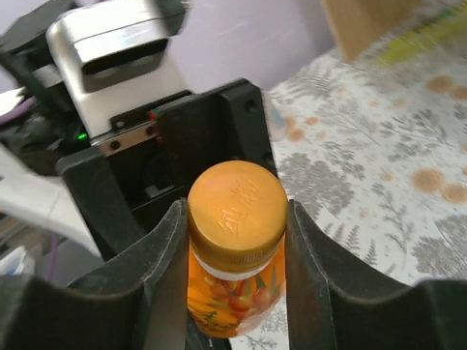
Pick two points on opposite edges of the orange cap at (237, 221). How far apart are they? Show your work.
Physical span ~ 4.1 cm
Endpoints: (237, 160), (237, 272)
Apparent span = 272 - 160 = 112 px
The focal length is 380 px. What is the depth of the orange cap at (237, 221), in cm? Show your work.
Distance from the camera = focal length * physical span / apparent span = 380 * 4.1 / 112 = 13.9 cm
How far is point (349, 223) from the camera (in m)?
0.520
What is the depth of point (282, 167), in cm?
64.3
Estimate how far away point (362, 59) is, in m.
0.714
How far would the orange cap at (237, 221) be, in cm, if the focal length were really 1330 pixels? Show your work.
Distance from the camera = focal length * physical span / apparent span = 1330 * 4.1 / 112 = 48.7 cm
